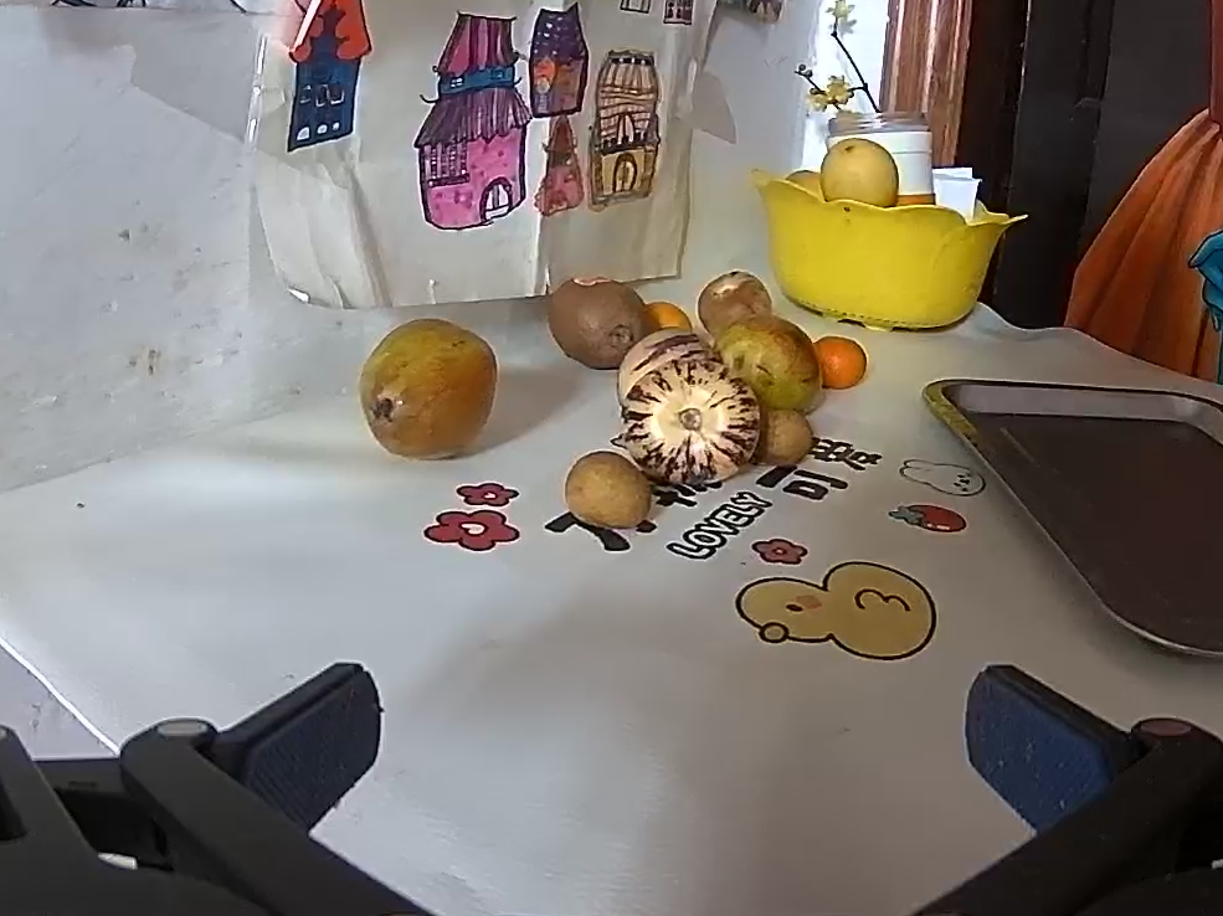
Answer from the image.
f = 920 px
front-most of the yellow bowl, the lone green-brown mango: the lone green-brown mango
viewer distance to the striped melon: 343 mm
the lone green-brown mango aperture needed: 53 mm
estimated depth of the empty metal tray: 378 mm
